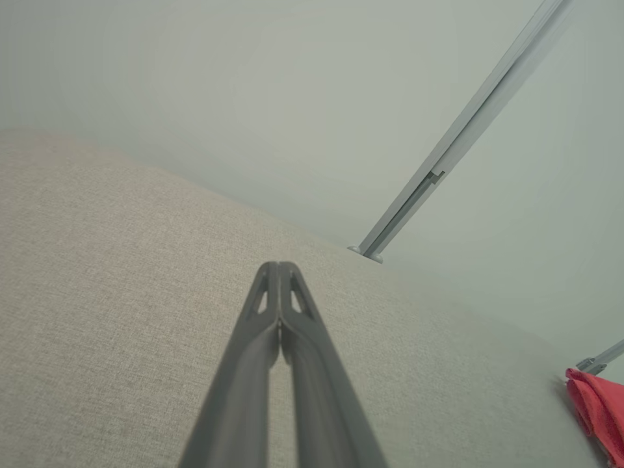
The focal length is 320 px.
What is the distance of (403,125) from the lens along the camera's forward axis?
2.331ft

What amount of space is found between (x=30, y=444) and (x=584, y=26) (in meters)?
0.990

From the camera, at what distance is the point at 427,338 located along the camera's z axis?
409 millimetres

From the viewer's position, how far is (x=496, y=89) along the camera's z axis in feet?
2.288

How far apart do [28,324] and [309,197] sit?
2.093ft

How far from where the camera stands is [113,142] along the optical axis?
66.0 cm

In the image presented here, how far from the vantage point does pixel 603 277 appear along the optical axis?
96.3 cm

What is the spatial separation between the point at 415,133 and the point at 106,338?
70.1 cm

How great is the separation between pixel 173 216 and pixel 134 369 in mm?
198

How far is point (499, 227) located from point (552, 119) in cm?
27.1

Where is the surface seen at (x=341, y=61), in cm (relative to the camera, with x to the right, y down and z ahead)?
(5.7, -33.8, 63.4)

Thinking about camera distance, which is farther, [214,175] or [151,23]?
[214,175]

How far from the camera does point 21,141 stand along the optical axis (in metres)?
0.343

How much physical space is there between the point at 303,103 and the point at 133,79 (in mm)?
344

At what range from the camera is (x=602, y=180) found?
2.645ft

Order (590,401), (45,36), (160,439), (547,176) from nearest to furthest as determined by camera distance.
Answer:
(160,439) → (590,401) → (45,36) → (547,176)

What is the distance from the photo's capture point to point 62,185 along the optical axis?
307 millimetres

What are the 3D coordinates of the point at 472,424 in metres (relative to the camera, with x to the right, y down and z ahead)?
(0.164, 0.196, 0.324)

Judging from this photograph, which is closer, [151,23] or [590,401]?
[590,401]

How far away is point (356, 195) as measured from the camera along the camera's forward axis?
31.00 inches

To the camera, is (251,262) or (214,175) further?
(214,175)

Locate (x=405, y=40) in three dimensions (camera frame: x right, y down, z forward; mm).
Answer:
(179, -371, 628)

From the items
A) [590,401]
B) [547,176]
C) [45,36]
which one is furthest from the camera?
[547,176]
